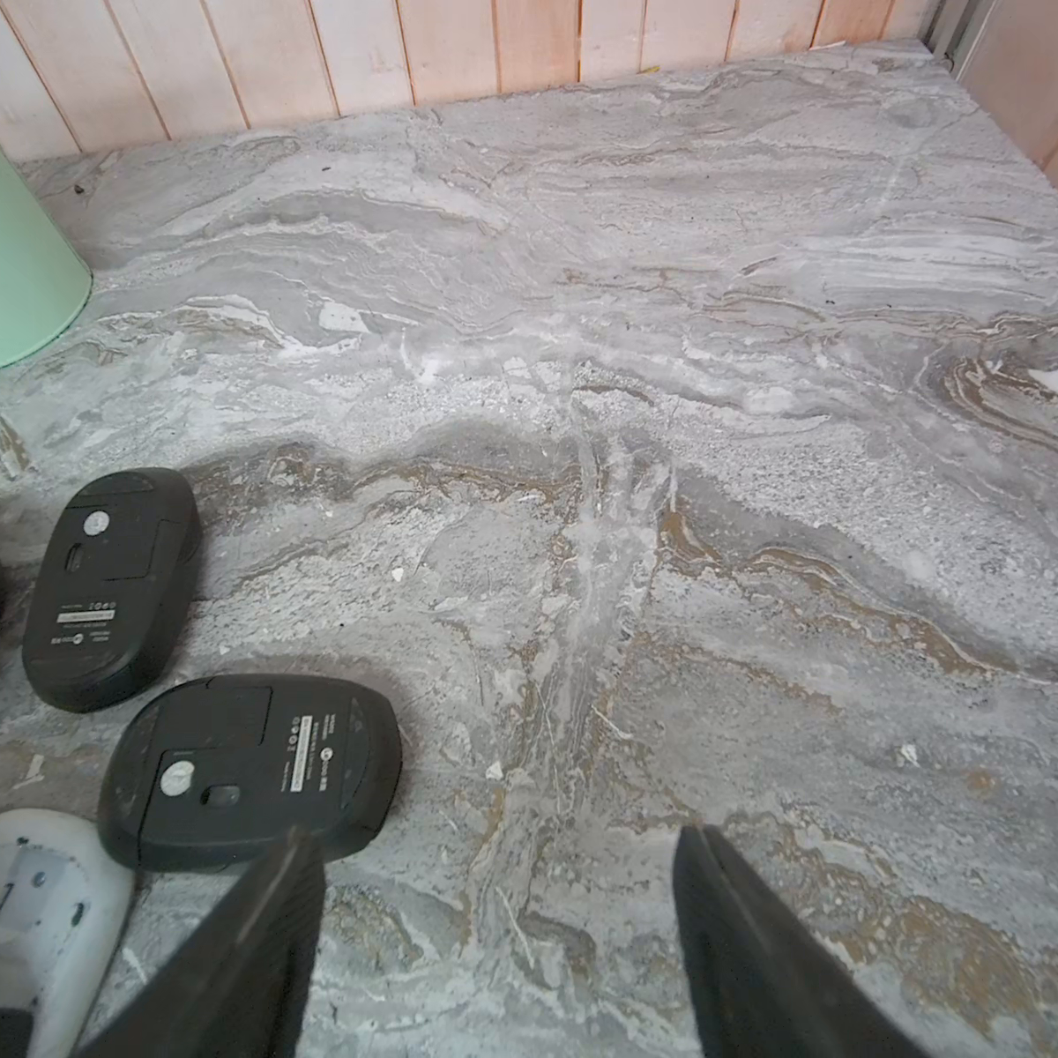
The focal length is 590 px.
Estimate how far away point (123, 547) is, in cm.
24.2
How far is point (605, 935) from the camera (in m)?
0.188
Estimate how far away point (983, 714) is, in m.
0.210
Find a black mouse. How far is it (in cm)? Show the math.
Pixel: (249, 764)
Edges: (104, 777), (401, 767)
Size in the image = sqrt((401 - 104)^2 + (777 - 767)^2) = 297 px
Real size ≈ 9.6 cm
Depth = focal length * real size / size in the image = 590 * 9.6 / 297 = 19.1 cm
